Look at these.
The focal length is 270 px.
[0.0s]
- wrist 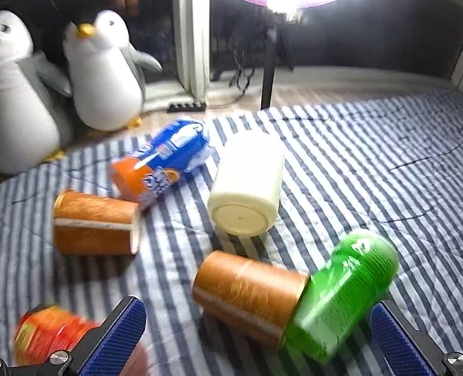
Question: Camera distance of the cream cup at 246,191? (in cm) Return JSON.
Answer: {"result_cm": 26.0}

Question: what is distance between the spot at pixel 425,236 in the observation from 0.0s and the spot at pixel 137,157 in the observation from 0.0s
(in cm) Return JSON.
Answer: {"result_cm": 38.0}

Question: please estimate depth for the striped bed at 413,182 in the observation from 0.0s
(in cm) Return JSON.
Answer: {"result_cm": 36.4}

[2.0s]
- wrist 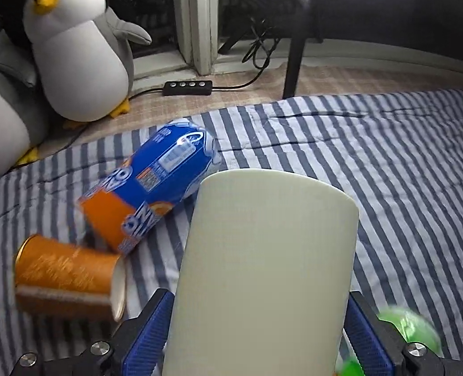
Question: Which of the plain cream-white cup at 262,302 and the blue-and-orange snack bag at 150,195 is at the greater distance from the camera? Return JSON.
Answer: {"result": "blue-and-orange snack bag"}

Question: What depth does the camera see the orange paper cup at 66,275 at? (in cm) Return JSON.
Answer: {"result_cm": 17.5}

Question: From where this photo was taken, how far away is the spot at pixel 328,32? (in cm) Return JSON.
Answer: {"result_cm": 45.7}

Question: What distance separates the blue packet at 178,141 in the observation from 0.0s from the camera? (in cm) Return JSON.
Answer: {"result_cm": 32.4}

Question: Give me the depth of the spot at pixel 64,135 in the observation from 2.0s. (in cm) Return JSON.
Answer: {"result_cm": 35.1}

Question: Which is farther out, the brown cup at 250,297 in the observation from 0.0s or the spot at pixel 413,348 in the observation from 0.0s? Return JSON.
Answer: {"result": "brown cup at 250,297 in the observation from 0.0s"}

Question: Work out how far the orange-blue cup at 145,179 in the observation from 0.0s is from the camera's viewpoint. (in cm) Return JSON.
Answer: {"result_cm": 29.7}

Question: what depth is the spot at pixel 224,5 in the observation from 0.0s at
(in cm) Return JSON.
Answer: {"result_cm": 43.7}

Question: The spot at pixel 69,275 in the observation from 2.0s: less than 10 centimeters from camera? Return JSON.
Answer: {"result": false}

